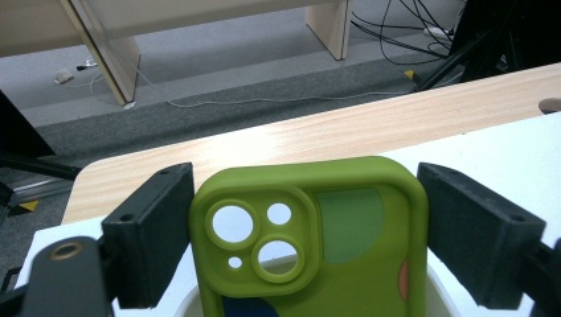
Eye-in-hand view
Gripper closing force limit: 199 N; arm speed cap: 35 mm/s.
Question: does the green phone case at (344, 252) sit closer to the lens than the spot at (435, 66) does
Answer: Yes

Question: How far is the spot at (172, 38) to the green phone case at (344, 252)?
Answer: Approximately 223 cm

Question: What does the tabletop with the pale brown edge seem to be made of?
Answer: The tabletop's edge seems to be made of light wood or a wood-look laminate.

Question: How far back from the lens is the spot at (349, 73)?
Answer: Approximately 155 cm

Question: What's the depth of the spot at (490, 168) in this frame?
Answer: Approximately 26 cm

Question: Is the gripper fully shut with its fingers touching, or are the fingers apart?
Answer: Apart, around an object

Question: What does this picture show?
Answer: A dark two-fingered gripper holds a green phone case over a white and wood-toned table, with a grey floor and some cables behind it.

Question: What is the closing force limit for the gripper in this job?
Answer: The gripper's closing force limit is 199 N.

